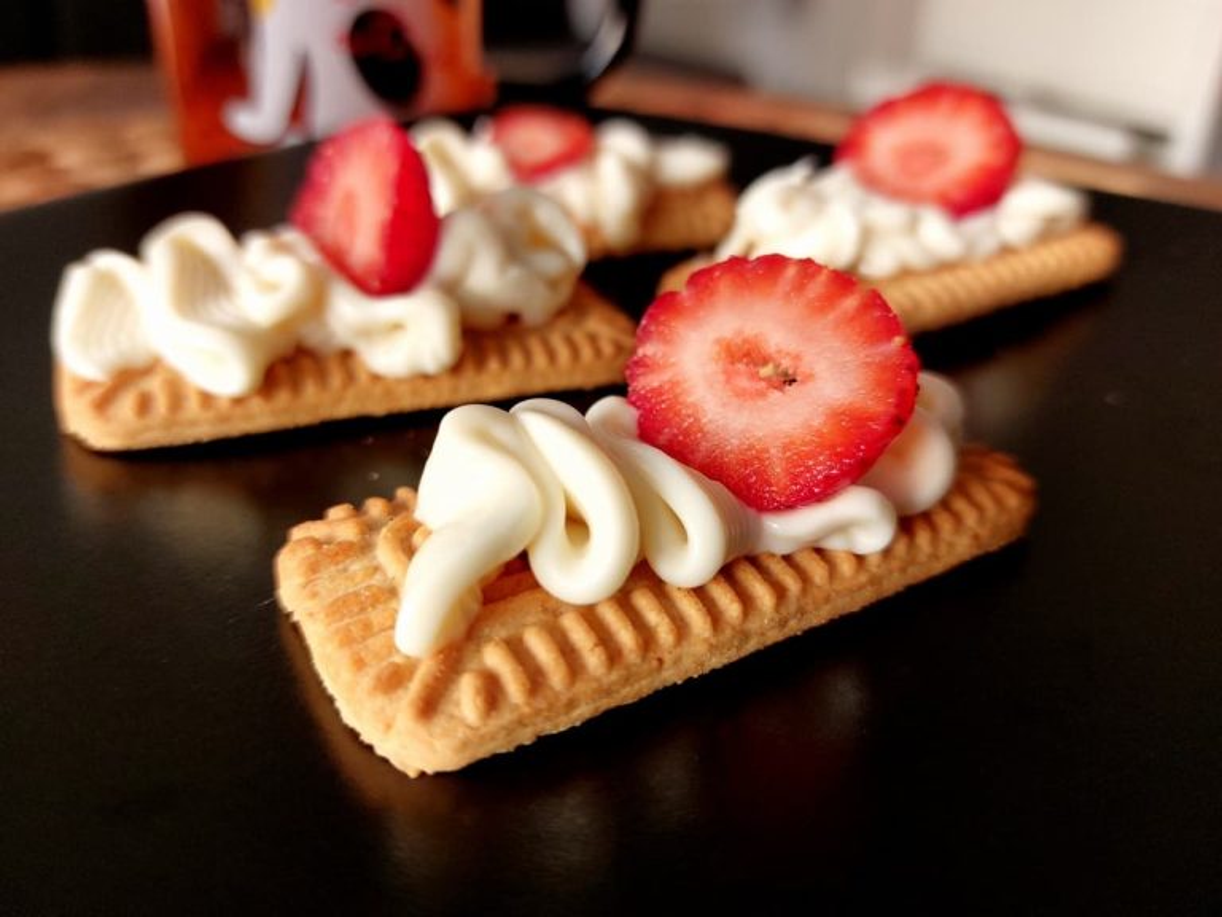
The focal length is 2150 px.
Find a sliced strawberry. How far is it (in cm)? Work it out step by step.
Location: (772, 379)
Opposite edges: (629, 363), (915, 392)
Size in pixels = √((915 - 629)² + (392 - 363)²) = 287 px
Physical size ≈ 2.8 cm
Depth = focal length · physical size / size in pixels = 2150 · 2.8 / 287 = 21.0 cm
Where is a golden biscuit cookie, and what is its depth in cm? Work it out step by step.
Location: (587, 645)
Opposite edges: (314, 664), (1020, 530)
Size in pixels = √((1020 - 314)² + (664 - 530)²) = 719 px
Physical size ≈ 6.8 cm
Depth = focal length · physical size / size in pixels = 2150 · 6.8 / 719 = 20.3 cm
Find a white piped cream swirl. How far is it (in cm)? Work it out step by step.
Location: (624, 508)
Opposite edges: (428, 527), (953, 470)
Size in pixels = √((953 - 428)² + (527 - 470)²) = 528 px
Physical size ≈ 5.0 cm
Depth = focal length · physical size / size in pixels = 2150 · 5.0 / 528 = 20.4 cm
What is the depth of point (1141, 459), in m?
0.254
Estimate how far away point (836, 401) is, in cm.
20.8
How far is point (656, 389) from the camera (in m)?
0.215
